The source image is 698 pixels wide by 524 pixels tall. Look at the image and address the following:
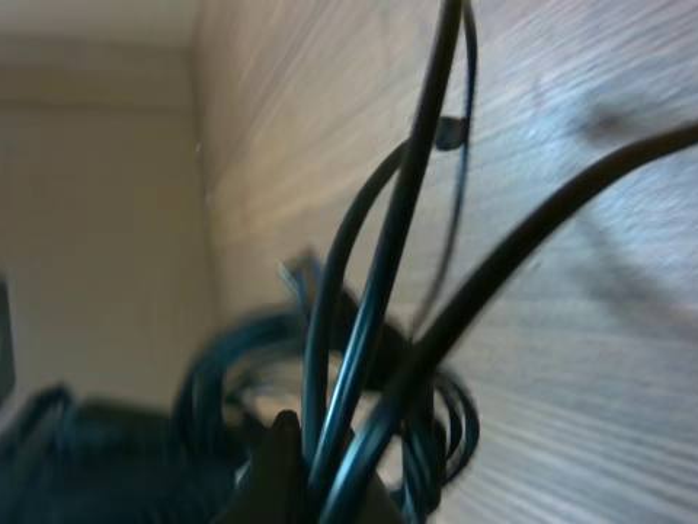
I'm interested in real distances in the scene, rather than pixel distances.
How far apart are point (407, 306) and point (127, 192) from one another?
2.129 feet

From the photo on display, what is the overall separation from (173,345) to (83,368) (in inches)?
5.73

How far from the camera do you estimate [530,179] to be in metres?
0.21

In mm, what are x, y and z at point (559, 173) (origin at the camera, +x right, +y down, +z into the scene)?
(84, -35, 194)

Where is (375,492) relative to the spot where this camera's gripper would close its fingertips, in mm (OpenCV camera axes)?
(11, -4, -32)

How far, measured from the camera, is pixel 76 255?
2.425ft

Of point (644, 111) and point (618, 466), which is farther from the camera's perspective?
point (618, 466)

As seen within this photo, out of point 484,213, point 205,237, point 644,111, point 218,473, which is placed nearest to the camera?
point 218,473

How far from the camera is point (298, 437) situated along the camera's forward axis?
0.263 ft

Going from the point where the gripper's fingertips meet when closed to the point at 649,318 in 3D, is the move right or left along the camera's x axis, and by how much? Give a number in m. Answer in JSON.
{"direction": "right", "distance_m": 0.111}

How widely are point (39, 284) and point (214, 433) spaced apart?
2.384 ft

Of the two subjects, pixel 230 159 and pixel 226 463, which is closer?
pixel 226 463

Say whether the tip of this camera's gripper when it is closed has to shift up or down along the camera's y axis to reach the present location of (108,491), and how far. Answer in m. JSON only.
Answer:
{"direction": "down", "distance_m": 0.029}

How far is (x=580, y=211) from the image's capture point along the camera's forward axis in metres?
0.19

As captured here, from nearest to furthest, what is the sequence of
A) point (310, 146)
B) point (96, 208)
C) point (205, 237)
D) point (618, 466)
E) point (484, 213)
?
point (618, 466), point (484, 213), point (310, 146), point (96, 208), point (205, 237)

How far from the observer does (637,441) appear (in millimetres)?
178

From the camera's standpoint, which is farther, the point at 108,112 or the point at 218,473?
the point at 108,112

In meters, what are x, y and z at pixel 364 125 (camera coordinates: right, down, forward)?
(0.010, -0.092, 0.322)

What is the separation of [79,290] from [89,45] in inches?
16.33

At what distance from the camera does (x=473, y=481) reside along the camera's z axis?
0.26m

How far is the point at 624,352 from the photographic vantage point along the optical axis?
17.9 cm

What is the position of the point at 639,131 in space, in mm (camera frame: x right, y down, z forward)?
(98, -44, 166)

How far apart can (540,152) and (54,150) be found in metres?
0.79

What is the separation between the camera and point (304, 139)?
0.41 m

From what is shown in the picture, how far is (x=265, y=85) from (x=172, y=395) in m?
0.56

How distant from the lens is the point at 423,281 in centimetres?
28.2

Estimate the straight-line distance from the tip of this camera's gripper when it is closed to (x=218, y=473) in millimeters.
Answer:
61
